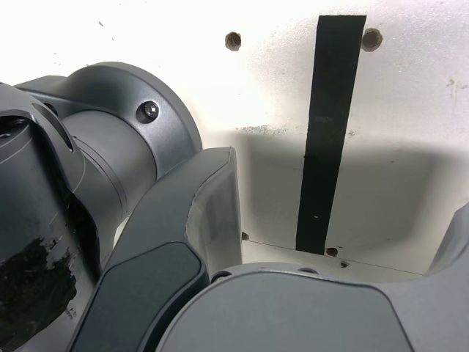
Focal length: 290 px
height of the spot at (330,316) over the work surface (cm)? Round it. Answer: 12 centimetres
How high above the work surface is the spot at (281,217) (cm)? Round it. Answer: 0 centimetres
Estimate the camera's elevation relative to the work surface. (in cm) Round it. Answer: 15 centimetres
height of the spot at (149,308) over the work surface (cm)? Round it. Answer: 12 centimetres
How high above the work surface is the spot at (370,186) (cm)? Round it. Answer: 0 centimetres
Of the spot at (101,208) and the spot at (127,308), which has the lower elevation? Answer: the spot at (101,208)
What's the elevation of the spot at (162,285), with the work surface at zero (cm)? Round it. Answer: 12 centimetres
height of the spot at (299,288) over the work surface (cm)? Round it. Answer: 11 centimetres
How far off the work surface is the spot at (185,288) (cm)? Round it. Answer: 12 centimetres
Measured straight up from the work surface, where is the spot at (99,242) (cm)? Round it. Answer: 8 centimetres
